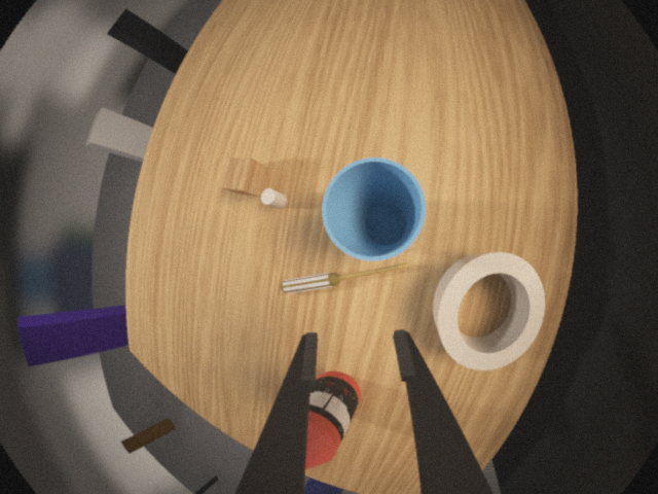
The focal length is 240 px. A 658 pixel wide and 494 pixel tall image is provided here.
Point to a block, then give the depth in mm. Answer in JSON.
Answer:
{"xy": [245, 176], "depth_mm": 270}

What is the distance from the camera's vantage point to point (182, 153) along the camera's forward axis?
1.250ft

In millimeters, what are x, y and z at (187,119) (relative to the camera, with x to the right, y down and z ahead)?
(-295, -265, 386)

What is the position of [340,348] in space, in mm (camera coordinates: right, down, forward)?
(14, 121, 267)

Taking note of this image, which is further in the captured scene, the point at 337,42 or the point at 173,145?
the point at 173,145

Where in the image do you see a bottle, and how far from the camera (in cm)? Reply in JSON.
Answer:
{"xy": [329, 415], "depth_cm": 18.4}

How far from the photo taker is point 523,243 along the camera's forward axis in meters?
0.20

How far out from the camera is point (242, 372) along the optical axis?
316mm

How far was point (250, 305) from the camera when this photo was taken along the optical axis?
1.021ft

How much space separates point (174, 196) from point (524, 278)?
53.6 cm

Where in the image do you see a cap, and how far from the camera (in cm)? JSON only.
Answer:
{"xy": [273, 199], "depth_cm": 26.9}

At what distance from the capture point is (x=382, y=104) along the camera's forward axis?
10.16 inches

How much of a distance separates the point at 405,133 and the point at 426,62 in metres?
0.13

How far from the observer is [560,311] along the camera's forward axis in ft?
0.59

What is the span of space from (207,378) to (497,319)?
45.5 cm

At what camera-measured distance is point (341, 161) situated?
0.899 ft

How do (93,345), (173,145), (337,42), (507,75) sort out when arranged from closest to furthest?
(507,75) < (337,42) < (173,145) < (93,345)

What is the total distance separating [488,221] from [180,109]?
61.1 cm

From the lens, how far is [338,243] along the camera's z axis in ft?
0.54

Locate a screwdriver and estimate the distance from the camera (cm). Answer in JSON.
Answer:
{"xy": [330, 279], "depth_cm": 25.8}

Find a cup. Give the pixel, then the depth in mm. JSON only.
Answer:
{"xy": [373, 209], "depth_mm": 256}
